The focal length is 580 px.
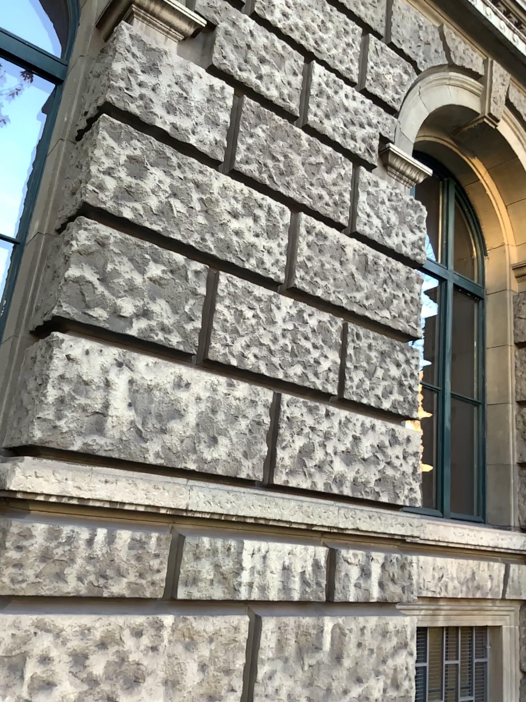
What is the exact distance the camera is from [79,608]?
215cm

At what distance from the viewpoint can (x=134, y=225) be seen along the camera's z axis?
2576 mm

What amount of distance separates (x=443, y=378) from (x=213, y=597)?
9.93 ft

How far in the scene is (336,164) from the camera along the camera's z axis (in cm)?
349

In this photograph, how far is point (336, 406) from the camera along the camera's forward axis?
3.14 meters

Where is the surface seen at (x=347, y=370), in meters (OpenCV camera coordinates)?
(0.47, 0.15, 3.22)

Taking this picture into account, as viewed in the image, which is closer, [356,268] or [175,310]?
[175,310]

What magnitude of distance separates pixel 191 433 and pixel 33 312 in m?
0.88

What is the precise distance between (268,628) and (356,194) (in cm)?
243

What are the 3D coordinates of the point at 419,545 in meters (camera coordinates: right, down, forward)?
(0.94, 1.21, 3.49)

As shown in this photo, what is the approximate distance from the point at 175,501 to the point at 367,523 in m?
1.19

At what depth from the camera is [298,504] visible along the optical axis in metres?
2.85

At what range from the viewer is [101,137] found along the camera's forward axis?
258cm

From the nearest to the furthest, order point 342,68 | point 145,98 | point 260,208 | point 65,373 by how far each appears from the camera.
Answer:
point 65,373 → point 145,98 → point 260,208 → point 342,68

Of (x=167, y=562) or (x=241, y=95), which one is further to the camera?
(x=241, y=95)

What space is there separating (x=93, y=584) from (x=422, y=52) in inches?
165

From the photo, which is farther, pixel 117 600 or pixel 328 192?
pixel 328 192

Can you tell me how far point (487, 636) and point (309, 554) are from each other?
2196 mm

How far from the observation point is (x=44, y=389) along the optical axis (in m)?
2.24

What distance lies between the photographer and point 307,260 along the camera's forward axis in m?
3.17

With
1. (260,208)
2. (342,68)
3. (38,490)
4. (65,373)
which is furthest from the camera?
(342,68)

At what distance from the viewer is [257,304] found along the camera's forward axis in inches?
115

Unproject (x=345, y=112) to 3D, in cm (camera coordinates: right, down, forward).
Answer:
(52, -143, 362)
